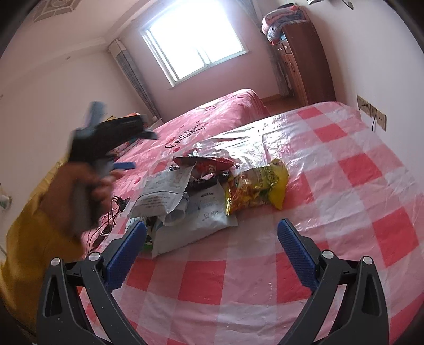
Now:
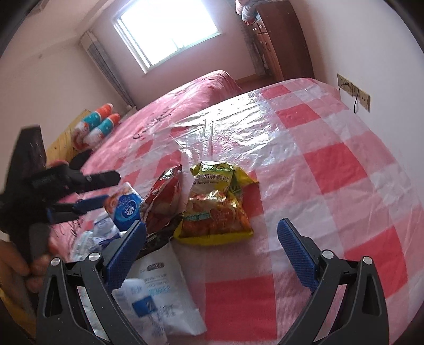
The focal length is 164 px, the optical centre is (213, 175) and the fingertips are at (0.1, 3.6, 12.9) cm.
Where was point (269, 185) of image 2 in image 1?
[316, 182]
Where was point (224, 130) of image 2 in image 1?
[272, 142]
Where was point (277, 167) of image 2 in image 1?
[320, 170]
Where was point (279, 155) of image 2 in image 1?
[320, 161]
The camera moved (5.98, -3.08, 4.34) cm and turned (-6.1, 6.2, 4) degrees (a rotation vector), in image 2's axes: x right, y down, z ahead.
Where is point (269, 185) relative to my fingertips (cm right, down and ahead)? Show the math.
In image 1: (316, 182)
Lens distortion: noticeable, but triangulation still works here
With the camera's turn undone = (316, 182) rotated by (6.1, -6.2, -4) degrees = (293, 158)
Parallax in y = 158 - 185 = -27 px
Pixels from centre = 158 - 175 = -17 px
Depth = (focal length * move down - pixels from centre * move ahead) / parallax = (164 * (-3.08) - (-17) * 4.34) / (-27) = (-505.12 - (-73.78)) / (-27) = -431.34 / (-27) = 16.0 cm
Right of the camera ~ 5.8 cm
Down from the camera ~ 1.0 cm
From the fingertips = (right, down, depth) - fingertips = (5.8, 1.0, 16.0) - (0.1, 3.6, 12.9) = (5.7, -2.6, 3.1) cm
Between the fingers? no
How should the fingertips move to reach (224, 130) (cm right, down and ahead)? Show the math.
In image 1: (272, 142)
Lens distortion: too large to triangulate
Depth ~ 26.9 cm
Right of the camera ~ 1.9 cm
Down from the camera ~ -7.7 cm
From the fingertips = (right, down, depth) - fingertips = (1.9, -7.7, 26.9) - (0.1, 3.6, 12.9) = (1.8, -11.3, 14.0) cm
Between the fingers? no
